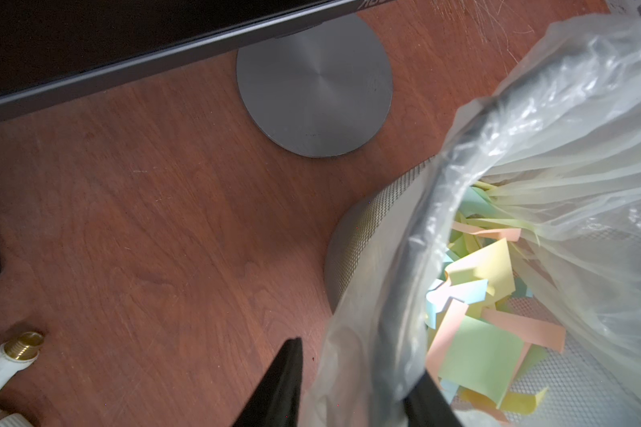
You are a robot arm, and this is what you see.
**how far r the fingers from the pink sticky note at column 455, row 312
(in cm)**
roughly 13.6 cm

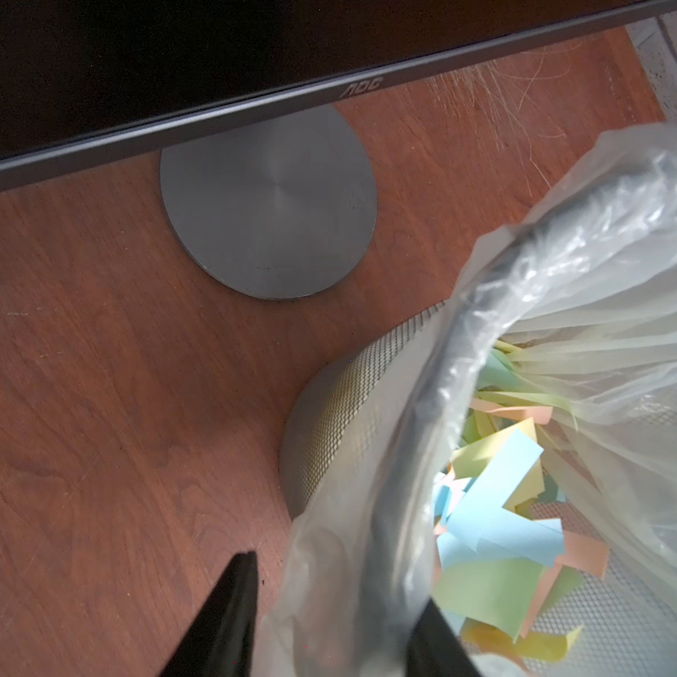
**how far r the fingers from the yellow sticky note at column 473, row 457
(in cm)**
roughly 14.6 cm

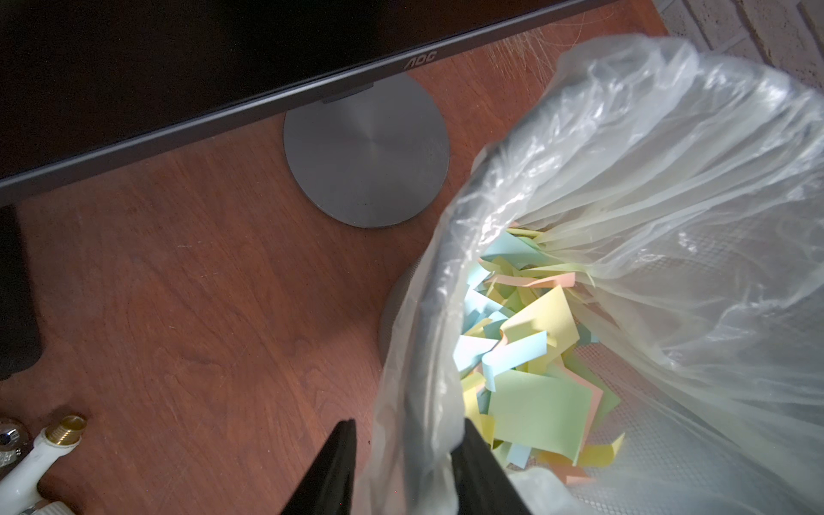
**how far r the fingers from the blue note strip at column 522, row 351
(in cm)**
roughly 14.9 cm

